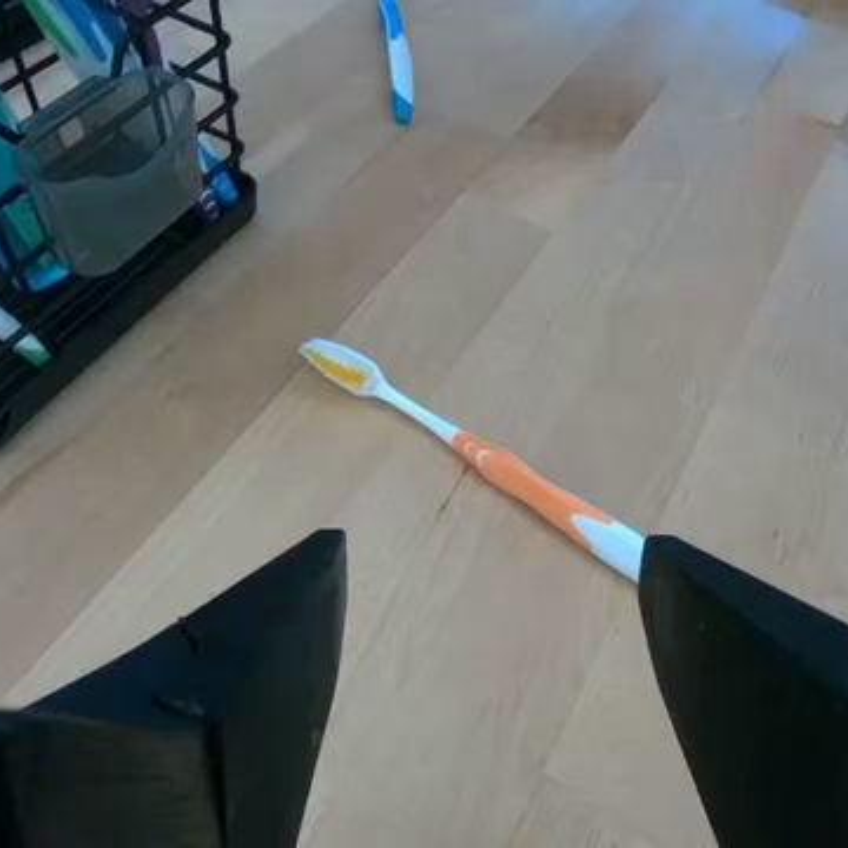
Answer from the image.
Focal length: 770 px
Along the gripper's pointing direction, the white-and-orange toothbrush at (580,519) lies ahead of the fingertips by 14 centimeters.
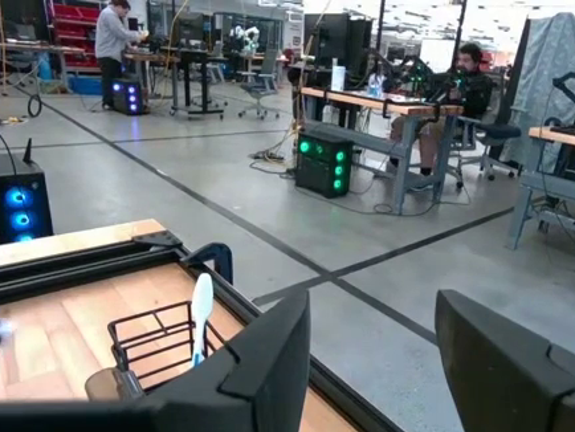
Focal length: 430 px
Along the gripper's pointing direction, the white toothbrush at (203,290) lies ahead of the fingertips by 17 centimeters.
